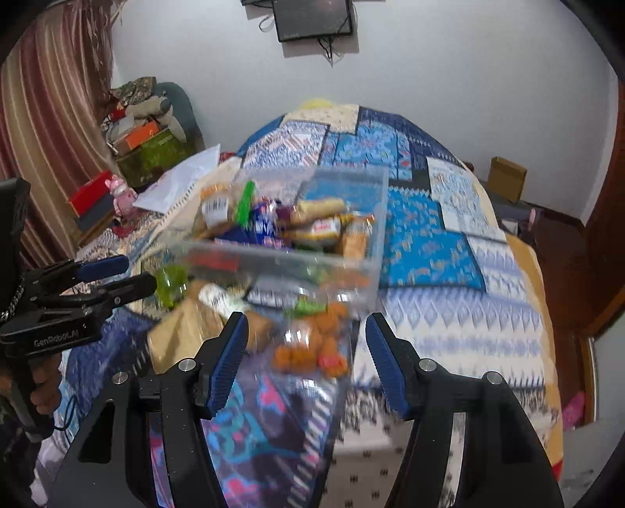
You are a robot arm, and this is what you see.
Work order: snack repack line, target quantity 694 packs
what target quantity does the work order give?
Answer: 694 packs
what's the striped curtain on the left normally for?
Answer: It's used to cover a window or opening for privacy and to block light.
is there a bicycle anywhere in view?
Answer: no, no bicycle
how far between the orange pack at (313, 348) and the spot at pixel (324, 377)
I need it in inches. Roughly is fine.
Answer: 1 inch.
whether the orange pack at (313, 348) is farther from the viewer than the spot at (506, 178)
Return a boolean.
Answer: False
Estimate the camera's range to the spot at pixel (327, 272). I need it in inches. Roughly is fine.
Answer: 8 inches.
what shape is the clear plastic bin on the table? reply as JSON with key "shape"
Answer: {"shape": "rectangular"}
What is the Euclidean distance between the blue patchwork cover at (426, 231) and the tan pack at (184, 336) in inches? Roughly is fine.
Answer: 12 inches.
